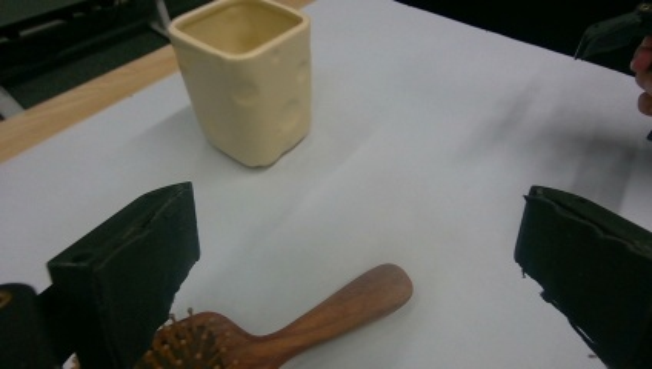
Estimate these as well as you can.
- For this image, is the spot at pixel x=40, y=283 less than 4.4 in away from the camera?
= No
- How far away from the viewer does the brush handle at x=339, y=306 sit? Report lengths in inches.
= 8.1
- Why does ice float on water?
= Ice floats because it is less dense than liquid water.
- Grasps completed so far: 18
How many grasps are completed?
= 18 grasps have been completed so far.
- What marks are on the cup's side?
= Round, shallow dimples
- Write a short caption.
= A gripper hovers over a white tabletop with a wooden hairbrush and a cream-coloured cup.
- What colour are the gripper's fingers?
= Black
